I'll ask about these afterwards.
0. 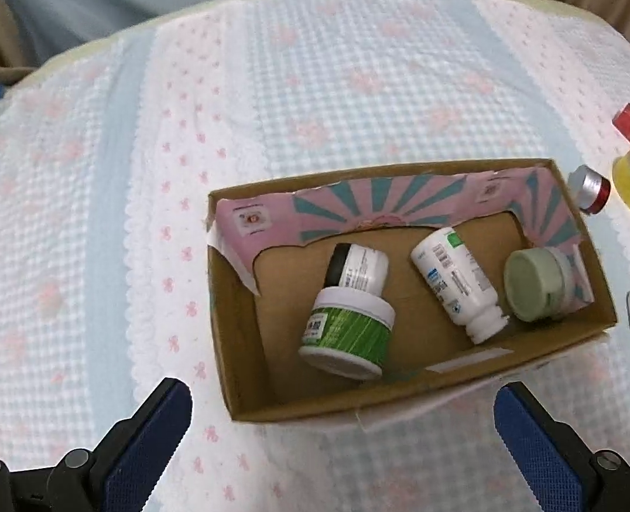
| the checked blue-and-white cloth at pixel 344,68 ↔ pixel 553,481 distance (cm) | 53.0 |
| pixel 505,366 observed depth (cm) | 22.4 |
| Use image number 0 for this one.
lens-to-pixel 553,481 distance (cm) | 5.9 |
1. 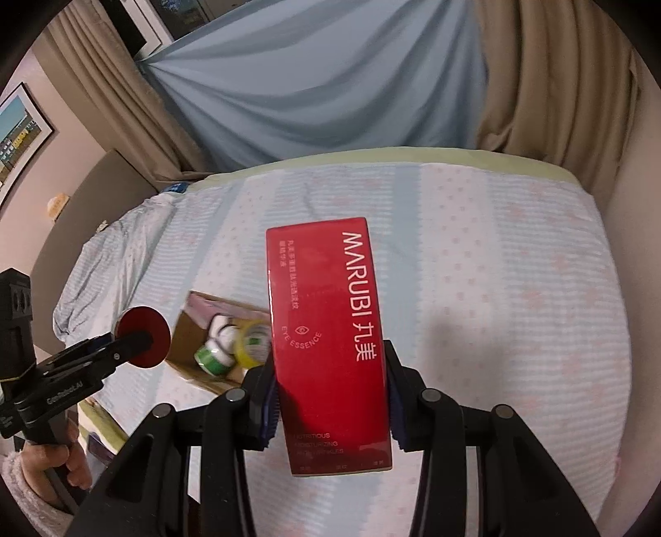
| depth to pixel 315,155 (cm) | 80.4 |
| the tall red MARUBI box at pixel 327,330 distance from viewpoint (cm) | 8.9 |
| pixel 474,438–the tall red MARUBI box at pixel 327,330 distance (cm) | 6.5 |
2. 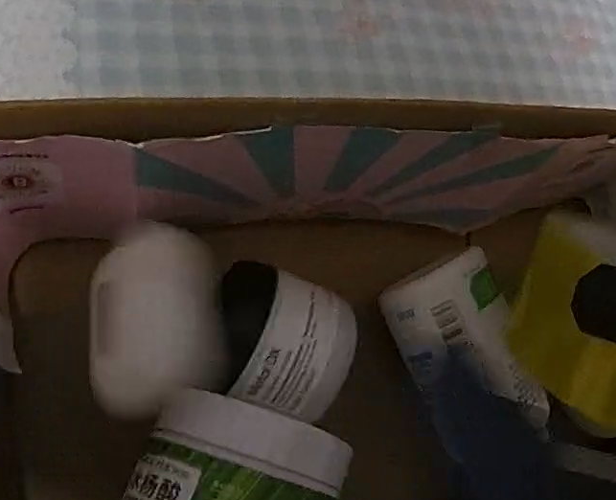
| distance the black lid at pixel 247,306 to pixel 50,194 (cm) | 7.3 |
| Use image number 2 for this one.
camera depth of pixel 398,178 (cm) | 20.7 |
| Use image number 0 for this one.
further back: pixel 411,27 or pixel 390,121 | pixel 411,27 |
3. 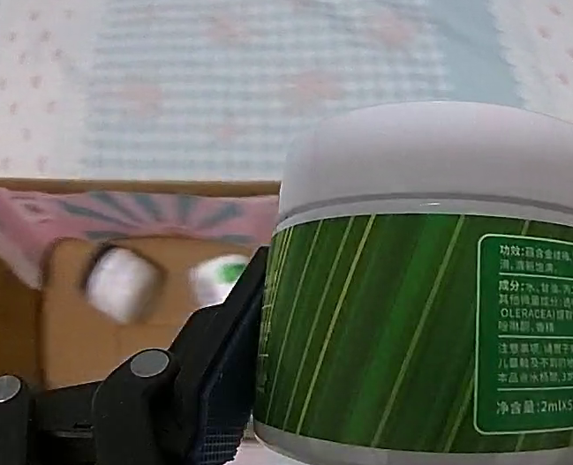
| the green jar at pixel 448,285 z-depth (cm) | 7.4 |
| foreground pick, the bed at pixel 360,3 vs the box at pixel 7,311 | box |
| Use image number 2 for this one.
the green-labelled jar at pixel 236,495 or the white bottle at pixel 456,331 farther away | white bottle |
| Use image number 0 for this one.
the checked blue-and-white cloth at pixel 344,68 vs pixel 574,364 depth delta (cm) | 16.0 |
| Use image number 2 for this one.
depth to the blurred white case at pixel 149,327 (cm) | 18.0 |
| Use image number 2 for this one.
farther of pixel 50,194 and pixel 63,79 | pixel 63,79 |
